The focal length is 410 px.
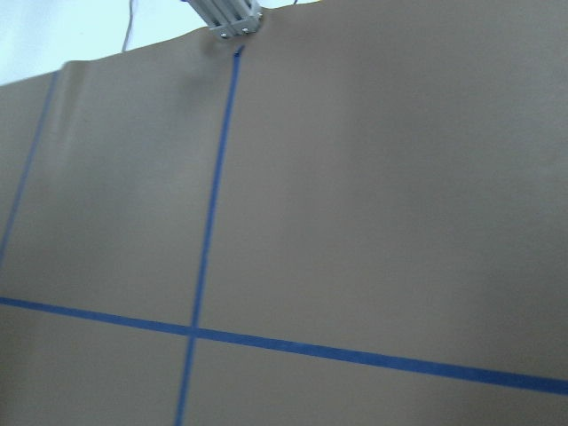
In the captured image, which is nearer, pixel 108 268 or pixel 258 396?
pixel 258 396

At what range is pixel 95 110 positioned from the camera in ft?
2.092

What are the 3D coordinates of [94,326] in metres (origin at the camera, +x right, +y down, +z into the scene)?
(-0.232, 0.139, 0.499)

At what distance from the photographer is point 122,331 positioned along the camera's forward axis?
1.561 feet

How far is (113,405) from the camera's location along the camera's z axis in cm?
45.0

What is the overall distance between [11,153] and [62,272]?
0.302m

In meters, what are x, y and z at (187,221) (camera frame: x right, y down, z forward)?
(-0.115, 0.011, 0.484)

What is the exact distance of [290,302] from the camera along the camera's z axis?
1.290ft

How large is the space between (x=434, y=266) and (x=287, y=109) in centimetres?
23.8

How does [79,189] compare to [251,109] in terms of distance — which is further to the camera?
[79,189]

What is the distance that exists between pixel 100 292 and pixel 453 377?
0.411 m

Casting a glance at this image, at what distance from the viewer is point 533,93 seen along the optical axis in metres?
0.351

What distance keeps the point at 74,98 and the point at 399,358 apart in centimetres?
63.6

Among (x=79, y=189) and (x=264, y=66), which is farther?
(x=79, y=189)

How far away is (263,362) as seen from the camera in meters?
0.387

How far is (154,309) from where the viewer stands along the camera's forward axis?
0.465 meters

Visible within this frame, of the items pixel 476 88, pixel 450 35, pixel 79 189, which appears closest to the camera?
pixel 476 88

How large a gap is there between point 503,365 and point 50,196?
625 millimetres

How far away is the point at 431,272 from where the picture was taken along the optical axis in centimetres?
34.4

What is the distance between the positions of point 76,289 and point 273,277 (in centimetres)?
29.0

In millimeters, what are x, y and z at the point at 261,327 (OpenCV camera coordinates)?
(-23, 113, 399)

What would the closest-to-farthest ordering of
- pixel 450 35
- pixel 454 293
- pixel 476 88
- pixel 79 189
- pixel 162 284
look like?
pixel 454 293 < pixel 476 88 < pixel 450 35 < pixel 162 284 < pixel 79 189

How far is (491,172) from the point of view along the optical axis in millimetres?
347
